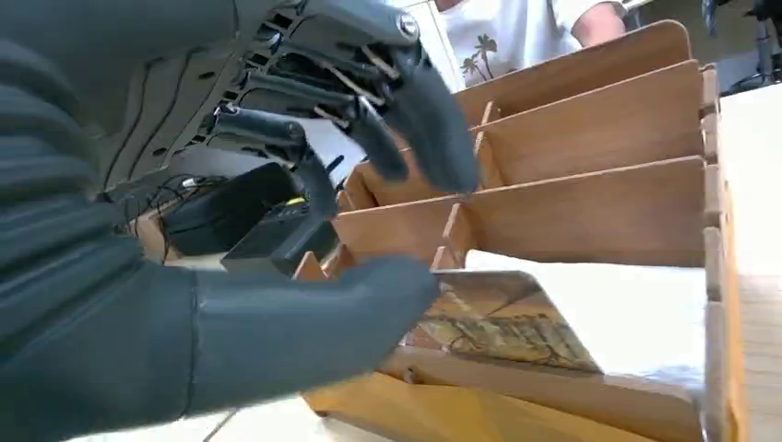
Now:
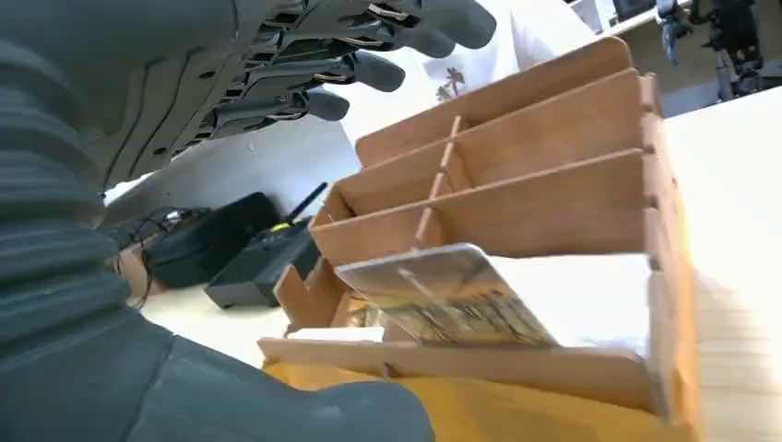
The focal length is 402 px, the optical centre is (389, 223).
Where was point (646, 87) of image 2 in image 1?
[709, 83]
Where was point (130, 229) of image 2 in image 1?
[147, 195]
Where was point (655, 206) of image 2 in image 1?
[717, 225]
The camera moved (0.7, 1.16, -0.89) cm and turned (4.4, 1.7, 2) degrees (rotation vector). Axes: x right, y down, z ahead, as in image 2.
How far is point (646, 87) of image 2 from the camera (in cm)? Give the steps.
Same point in image 1: (709, 83)
Lens distortion: small
With the camera's turn undone = (709, 83) rotated by (-4.4, -1.7, -2) degrees = (678, 109)
Disparity in x = 678 − 646 = 32 px
Pixels from centre = 678 − 389 = 289 px
Depth = (focal length × move right − pixels from centre × move ahead) ÷ disparity = (402 × 0.7 − 289 × (-0.89)) ÷ 32 = (281.4 − (-257.21)) ÷ 32 = 538.61 ÷ 32 = 16.8 cm
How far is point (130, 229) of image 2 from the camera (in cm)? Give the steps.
Same point in image 1: (147, 195)
Lens distortion: small
With the camera's turn undone = (147, 195) rotated by (-4.4, -1.7, -2) degrees = (131, 234)
Disparity in y = 234 − 229 = 5 px, too small to triangulate
Depth ≈ 102.8 cm
